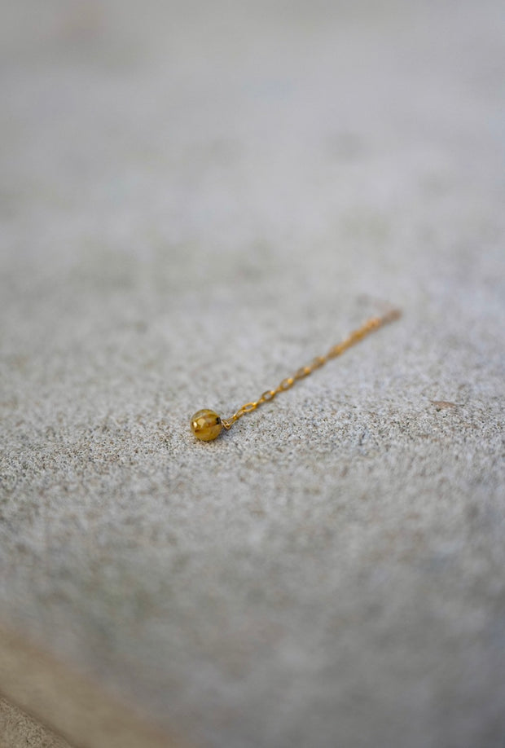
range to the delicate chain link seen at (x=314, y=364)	11 cm.
